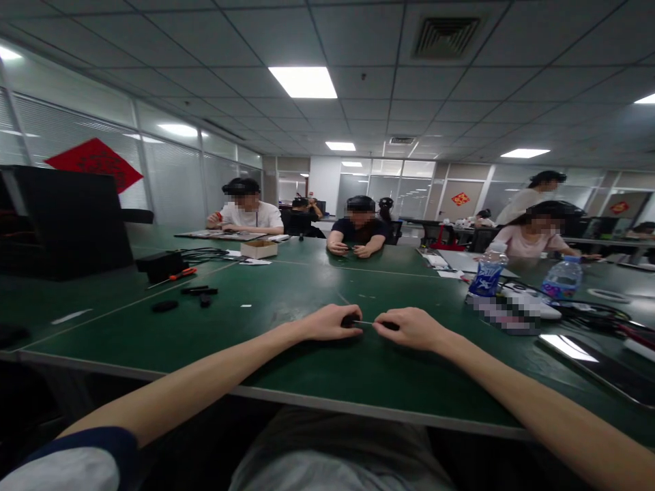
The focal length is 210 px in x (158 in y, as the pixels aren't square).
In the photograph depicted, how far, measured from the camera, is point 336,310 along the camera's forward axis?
0.387 meters

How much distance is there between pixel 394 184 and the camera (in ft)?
18.162

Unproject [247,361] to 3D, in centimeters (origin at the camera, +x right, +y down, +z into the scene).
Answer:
(-10.7, 21.0, 29.8)

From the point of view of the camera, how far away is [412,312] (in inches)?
14.16

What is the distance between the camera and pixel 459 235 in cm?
375.0

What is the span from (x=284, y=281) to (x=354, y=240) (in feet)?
2.908

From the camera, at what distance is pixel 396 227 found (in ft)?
8.706

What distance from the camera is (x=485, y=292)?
577 millimetres

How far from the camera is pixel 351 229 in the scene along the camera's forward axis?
56.27 inches

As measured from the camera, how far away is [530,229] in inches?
50.24

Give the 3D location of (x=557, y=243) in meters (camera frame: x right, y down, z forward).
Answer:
(1.656, -0.024, 1.373)

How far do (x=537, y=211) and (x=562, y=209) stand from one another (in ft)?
0.455

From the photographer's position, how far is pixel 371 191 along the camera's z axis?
572.3 cm

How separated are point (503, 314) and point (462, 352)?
374mm

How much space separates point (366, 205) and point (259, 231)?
2.565 feet

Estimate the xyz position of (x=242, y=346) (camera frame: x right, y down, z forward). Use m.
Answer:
(-0.120, 0.192, 0.314)
